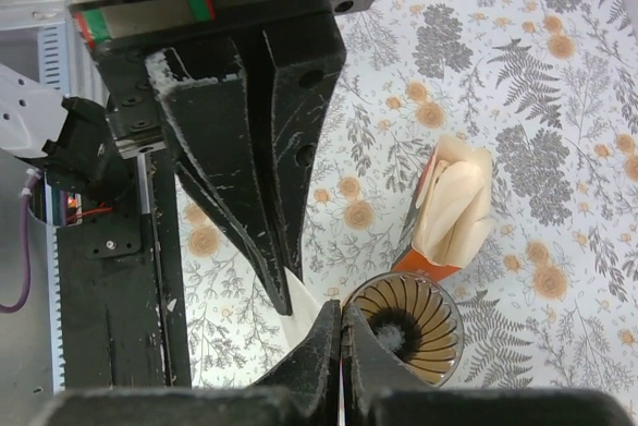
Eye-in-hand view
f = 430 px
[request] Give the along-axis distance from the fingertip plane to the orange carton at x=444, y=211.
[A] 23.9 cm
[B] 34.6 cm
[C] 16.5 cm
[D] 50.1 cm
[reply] A
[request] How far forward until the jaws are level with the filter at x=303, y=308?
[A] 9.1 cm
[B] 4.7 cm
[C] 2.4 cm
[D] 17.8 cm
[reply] C
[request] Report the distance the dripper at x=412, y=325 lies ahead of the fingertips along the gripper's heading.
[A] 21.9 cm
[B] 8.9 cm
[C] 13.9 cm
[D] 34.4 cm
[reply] C
